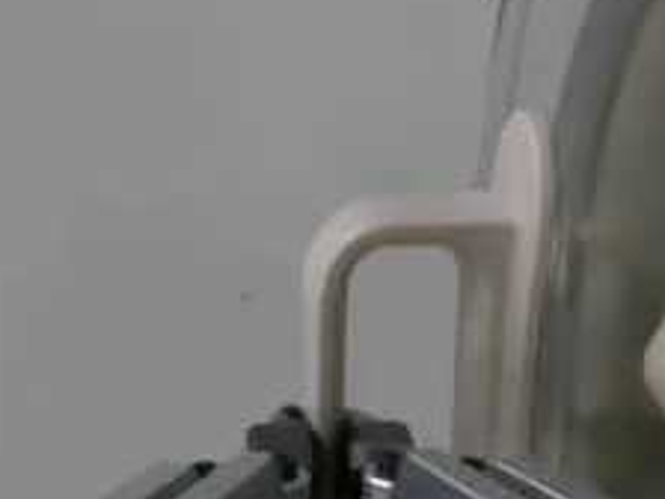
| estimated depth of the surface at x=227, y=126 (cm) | 50.0 |
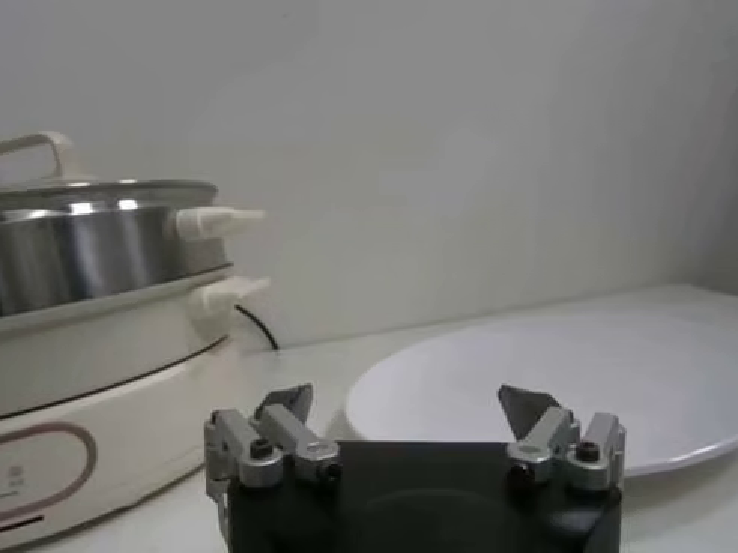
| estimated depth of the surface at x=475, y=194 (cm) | 72.3 |
